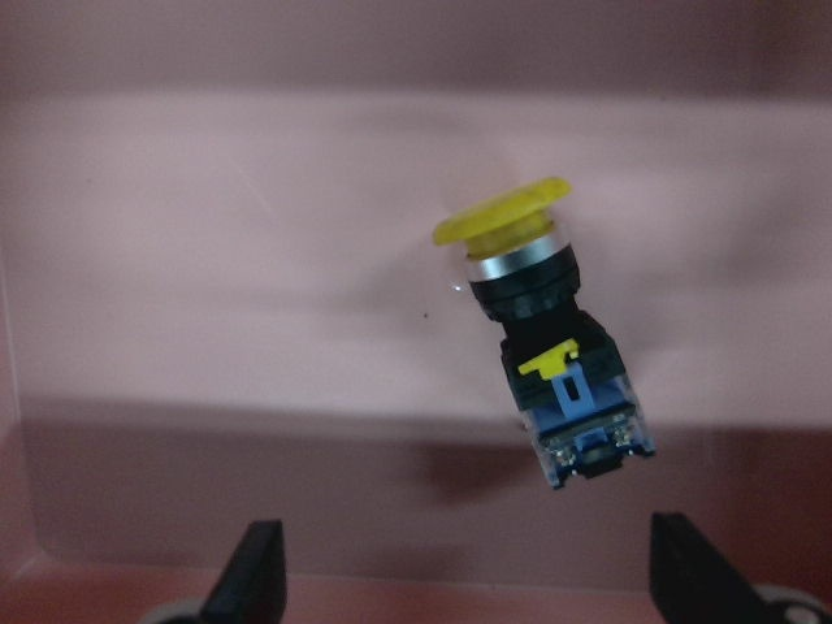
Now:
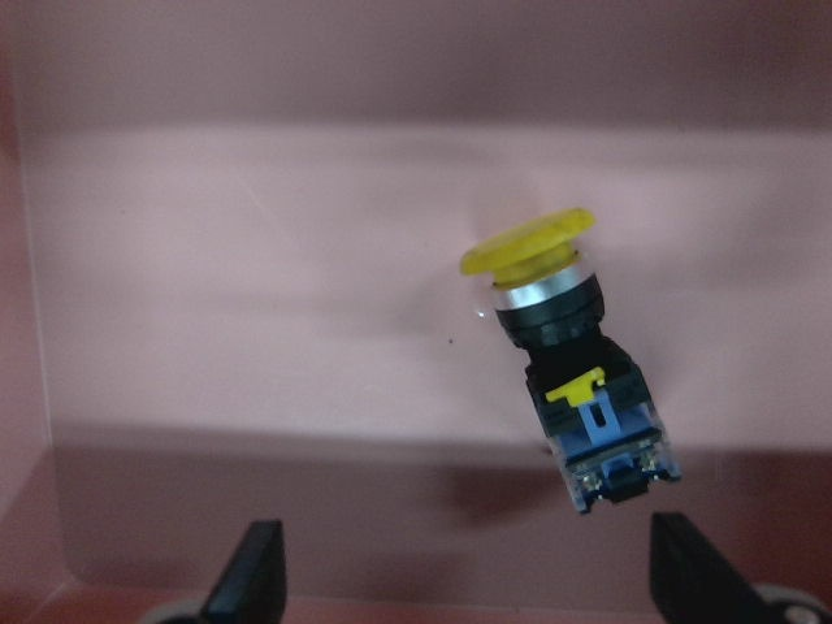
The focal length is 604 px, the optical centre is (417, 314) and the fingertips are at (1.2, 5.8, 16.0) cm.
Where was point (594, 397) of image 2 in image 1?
[567, 369]
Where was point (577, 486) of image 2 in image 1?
[551, 461]
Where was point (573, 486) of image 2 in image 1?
[547, 461]
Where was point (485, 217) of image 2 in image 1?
[462, 188]
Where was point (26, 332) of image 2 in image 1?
out of view
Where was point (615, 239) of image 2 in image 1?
[593, 212]
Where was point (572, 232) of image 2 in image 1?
[547, 200]
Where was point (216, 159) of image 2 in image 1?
[194, 128]
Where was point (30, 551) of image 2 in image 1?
out of view
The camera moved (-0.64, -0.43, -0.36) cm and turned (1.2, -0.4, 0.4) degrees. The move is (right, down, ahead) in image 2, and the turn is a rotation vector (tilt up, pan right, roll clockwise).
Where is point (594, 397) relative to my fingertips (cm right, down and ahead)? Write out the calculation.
Match in image 1: (567, 369)
Lens distortion: small
Corrected for the turn = (567, 369) rotated by (-1.2, 0.4, -0.4) degrees = (572, 381)
Shift in x = 572 - 594 = -22 px
Pixels from centre = 572 - 417 = 155 px
Depth = (focal length × move right - pixels from centre × move ahead) / shift = (604 × (-0.64) - 155 × (-0.36)) / (-22) = (-386.56 - (-55.8)) / (-22) = -330.76 / (-22) = 15.0 cm
Right of the camera = (x - centre x) × depth / focal length = (594 - 417) × 15.0 / 604 = 4.4 cm
Down from the camera = (y - centre y) × depth / focal length = (397 - 314) × 15.0 / 604 = 2.1 cm
From the fingertips = (right, down, depth) - fingertips = (4.4, 2.1, 15.0) - (1.2, 5.8, 16.0) = (3.2, -3.7, -1.0) cm
Between the fingers? no
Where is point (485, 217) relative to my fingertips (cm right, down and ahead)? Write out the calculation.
Match in image 1: (462, 188)
Lens distortion: small
Corrected for the turn = (462, 188) rotated by (-1.2, 0.4, -0.4) degrees = (465, 201)
Shift in x = 465 - 485 = -20 px
Pixels from centre = 465 - 417 = 48 px
Depth = (focal length × move right - pixels from centre × move ahead) / shift = (604 × (-0.64) - 48 × (-0.36)) / (-20) = (-386.56 - (-17.28)) / (-20) = -369.28 / (-20) = 18.5 cm
Right of the camera = (x - centre x) × depth / focal length = (485 - 417) × 18.5 / 604 = 2.1 cm
Down from the camera = (y - centre y) × depth / focal length = (217 - 314) × 18.5 / 604 = -3.0 cm
From the fingertips = (right, down, depth) - fingertips = (2.1, -3.0, 18.5) - (1.2, 5.8, 16.0) = (0.9, -8.8, 2.5) cm
Between the fingers? no
